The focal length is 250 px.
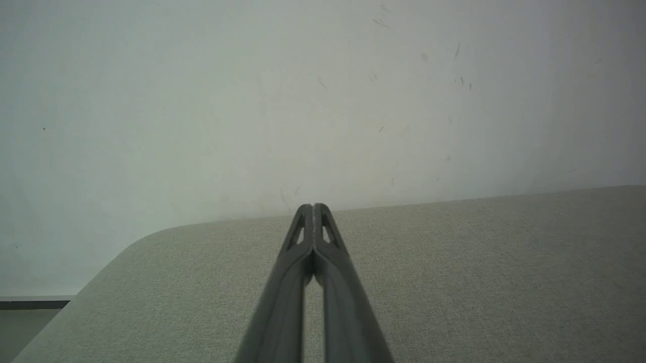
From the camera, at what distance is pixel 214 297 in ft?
0.990

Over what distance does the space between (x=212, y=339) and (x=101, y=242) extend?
2.148ft

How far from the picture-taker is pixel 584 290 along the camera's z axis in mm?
229

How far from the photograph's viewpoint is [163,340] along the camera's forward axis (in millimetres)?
257

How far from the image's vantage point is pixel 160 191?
60.8cm

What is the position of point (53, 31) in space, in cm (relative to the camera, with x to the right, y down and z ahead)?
(-52.0, -28.2, 43.9)

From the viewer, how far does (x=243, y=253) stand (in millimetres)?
379

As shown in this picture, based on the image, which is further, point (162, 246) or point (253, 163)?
point (253, 163)

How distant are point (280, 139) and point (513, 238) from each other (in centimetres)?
44.4

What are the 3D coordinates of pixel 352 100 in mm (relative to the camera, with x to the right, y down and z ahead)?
(63, -155, 507)

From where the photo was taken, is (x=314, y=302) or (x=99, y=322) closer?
(x=314, y=302)

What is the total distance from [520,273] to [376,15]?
45.0 centimetres

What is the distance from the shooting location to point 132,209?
0.629 m

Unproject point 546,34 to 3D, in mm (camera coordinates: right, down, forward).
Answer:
(439, -277, 453)

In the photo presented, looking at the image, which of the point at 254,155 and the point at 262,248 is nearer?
the point at 262,248

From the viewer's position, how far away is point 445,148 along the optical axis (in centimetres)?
56.1

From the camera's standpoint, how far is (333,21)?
0.442 meters

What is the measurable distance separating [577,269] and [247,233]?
44.7 centimetres

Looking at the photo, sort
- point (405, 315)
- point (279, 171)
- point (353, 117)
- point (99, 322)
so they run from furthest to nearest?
point (279, 171) → point (353, 117) → point (99, 322) → point (405, 315)

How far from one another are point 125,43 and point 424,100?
1.962ft

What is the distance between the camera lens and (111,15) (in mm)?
433

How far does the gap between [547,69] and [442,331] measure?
1.869 feet

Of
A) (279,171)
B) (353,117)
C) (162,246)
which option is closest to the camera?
(162,246)
